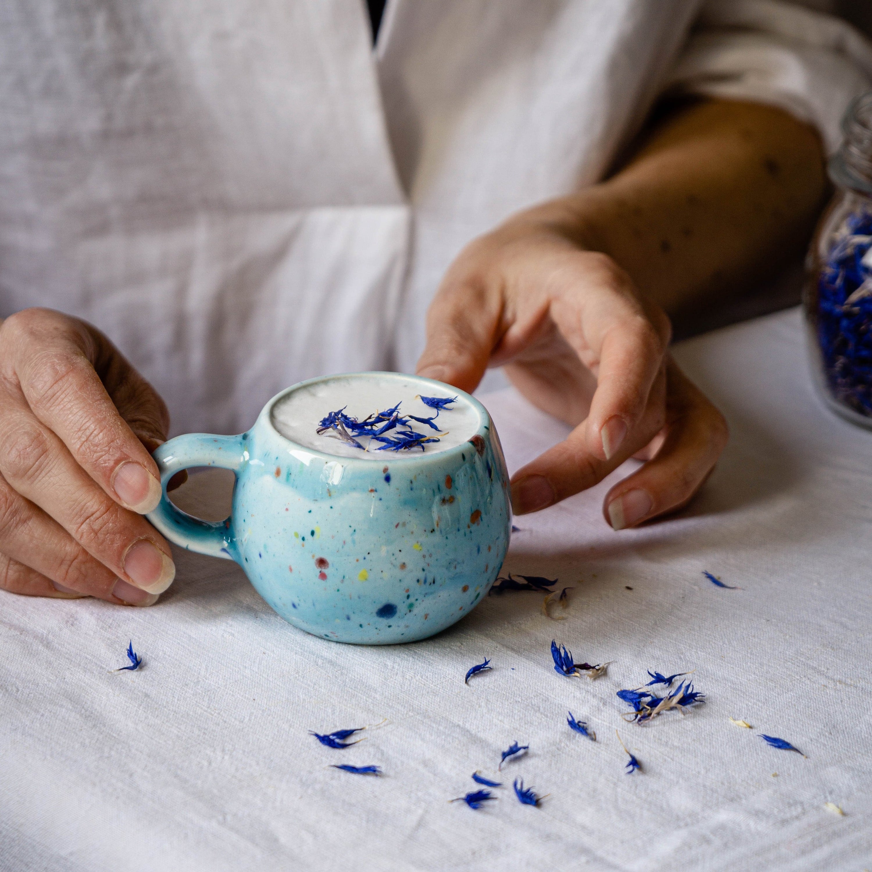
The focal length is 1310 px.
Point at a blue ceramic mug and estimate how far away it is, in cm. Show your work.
Position in the image: (355, 516)
Edge pixels: (164, 493), (507, 534)
Span in the image = sqrt((507 - 164)^2 + (534 - 493)^2) = 345 px
Physical span: about 10.3 cm
Depth = focal length * physical span / span in the image = 1310 * 10.3 / 345 = 39.1 cm
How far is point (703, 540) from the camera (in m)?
0.48
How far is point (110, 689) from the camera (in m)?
0.39
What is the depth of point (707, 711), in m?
0.39
